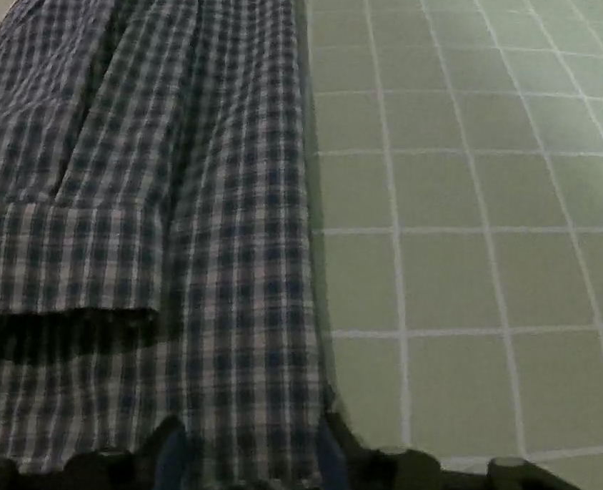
### Next: depth of point column 400, row 105 minus depth of point column 487, row 372. Roughly is fine.
9 cm

### How far off is point column 103, row 372 from whoever took this picture? Roughly is fine.
18 cm

### How far away does point column 359, row 151 sit from the point where this was shot? Roughly is fine.
24 cm

